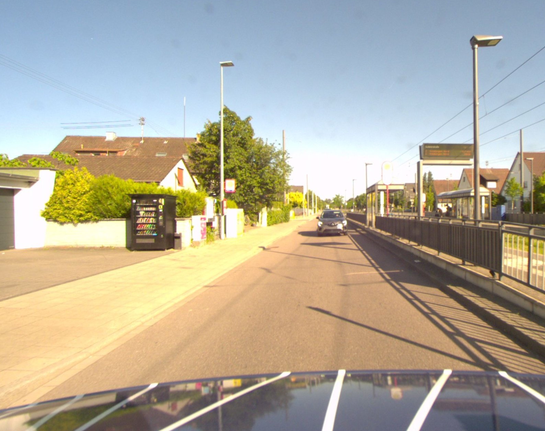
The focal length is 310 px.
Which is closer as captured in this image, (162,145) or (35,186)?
(35,186)

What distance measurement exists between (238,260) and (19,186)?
7.96 meters

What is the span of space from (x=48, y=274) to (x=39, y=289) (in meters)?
1.78

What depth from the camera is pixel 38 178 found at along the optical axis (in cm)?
1337

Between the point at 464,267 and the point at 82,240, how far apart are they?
1315cm

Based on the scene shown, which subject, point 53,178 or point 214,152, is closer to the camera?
point 53,178

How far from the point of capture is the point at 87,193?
44.8ft

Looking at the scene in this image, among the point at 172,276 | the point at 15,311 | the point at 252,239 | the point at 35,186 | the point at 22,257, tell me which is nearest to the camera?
the point at 15,311

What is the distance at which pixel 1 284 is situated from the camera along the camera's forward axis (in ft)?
26.9

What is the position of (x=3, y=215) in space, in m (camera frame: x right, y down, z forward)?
(-8.75, 0.01, 12.98)

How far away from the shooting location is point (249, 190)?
2659cm

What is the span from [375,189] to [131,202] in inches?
471

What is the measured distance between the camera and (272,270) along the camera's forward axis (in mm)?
9231

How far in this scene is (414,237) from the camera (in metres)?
9.13

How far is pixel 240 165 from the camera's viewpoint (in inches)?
935

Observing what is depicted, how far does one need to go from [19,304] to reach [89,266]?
12.3ft

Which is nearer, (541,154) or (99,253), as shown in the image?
(99,253)

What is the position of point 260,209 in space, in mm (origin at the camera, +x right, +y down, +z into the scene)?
(-698, -504, 26973)

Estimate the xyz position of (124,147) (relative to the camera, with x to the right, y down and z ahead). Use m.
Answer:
(-16.41, -7.98, 41.54)

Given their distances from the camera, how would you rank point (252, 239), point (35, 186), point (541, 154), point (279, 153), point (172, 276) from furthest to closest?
1. point (541, 154)
2. point (279, 153)
3. point (252, 239)
4. point (35, 186)
5. point (172, 276)

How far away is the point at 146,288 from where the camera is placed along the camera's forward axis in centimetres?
757

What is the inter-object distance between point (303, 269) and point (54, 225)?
32.0 feet

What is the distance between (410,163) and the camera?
34251 mm
